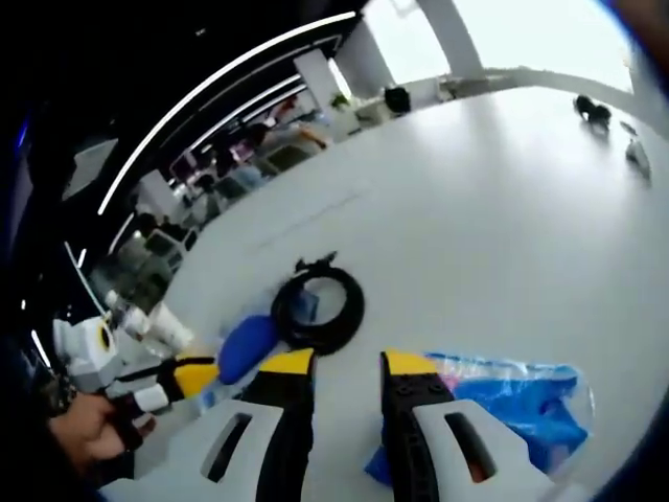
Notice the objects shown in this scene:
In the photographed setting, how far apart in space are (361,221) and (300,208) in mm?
209

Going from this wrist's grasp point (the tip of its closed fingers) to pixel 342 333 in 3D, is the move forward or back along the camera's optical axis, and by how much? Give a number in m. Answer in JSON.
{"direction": "forward", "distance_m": 0.073}

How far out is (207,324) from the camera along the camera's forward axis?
1.068 ft

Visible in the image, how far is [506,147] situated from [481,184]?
16.7 cm

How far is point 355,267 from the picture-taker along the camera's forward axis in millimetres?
270

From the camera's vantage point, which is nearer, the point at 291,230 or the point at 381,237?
the point at 381,237

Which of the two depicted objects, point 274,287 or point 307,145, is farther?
point 307,145

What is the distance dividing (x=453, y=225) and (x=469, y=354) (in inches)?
6.26

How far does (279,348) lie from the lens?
22.1 centimetres

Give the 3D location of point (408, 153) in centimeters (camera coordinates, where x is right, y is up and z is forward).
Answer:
(15.0, 24.3, 47.7)

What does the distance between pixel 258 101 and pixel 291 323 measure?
5804 mm

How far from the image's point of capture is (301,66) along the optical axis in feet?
12.168

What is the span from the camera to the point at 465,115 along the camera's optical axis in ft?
1.857

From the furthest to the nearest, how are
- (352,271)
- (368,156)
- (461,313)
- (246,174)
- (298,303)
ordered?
(246,174) → (368,156) → (352,271) → (298,303) → (461,313)

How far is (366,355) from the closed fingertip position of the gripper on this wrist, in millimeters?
63

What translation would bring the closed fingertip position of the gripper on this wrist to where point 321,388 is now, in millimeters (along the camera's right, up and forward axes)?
(-33, -64, 44)

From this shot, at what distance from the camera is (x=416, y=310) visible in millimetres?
192

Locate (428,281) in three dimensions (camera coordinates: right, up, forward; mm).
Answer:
(82, -27, 208)

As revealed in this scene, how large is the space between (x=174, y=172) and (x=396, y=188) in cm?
364.9

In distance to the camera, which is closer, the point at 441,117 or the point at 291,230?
the point at 291,230

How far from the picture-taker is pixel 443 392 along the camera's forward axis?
0.064m

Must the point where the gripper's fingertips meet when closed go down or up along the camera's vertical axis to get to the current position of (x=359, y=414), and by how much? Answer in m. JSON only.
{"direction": "down", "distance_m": 0.071}

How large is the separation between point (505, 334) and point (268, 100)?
592.7 cm

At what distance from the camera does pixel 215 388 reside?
20.4cm

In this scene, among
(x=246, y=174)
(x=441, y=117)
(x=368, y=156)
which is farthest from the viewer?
(x=246, y=174)

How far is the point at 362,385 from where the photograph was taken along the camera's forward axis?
0.160 metres

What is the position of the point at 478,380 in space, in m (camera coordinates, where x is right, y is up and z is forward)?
(0.097, -0.091, 0.121)
